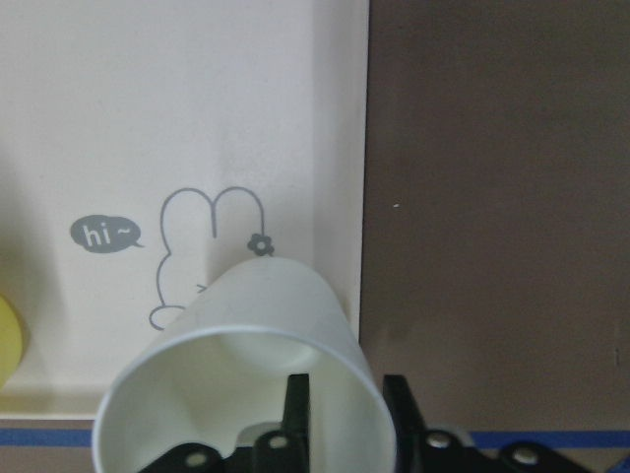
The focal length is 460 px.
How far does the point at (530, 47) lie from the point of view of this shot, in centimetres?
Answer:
17.0 centimetres
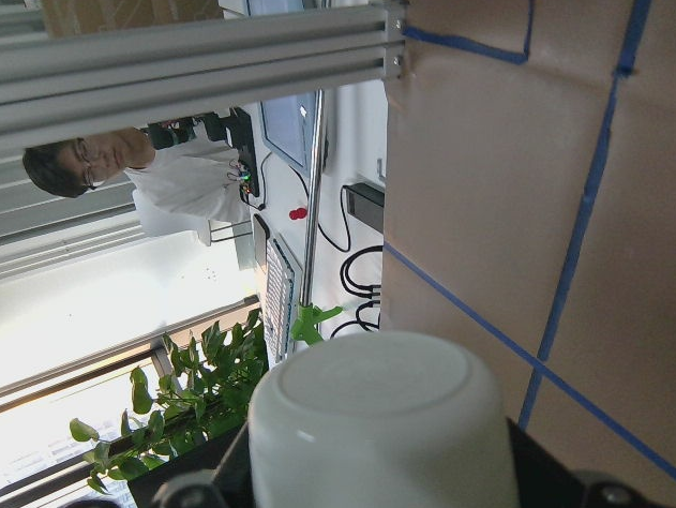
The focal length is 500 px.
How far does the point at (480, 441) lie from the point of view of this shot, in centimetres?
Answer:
10.1 centimetres
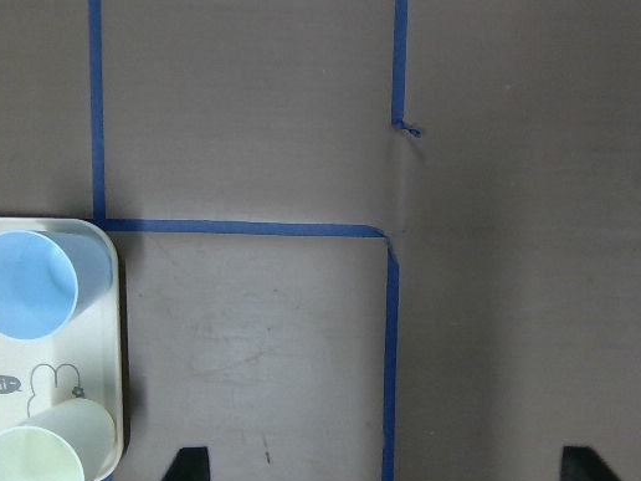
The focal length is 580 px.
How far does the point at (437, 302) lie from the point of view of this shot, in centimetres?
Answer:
47.0 centimetres
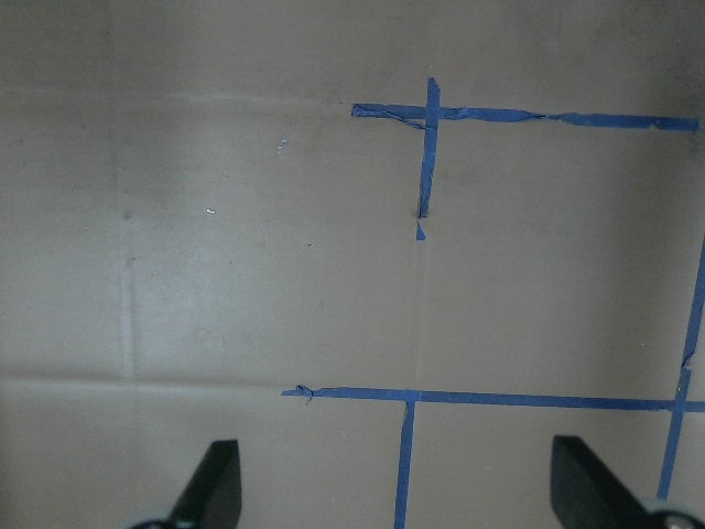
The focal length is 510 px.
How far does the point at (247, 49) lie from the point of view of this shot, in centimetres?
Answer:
39.7 centimetres
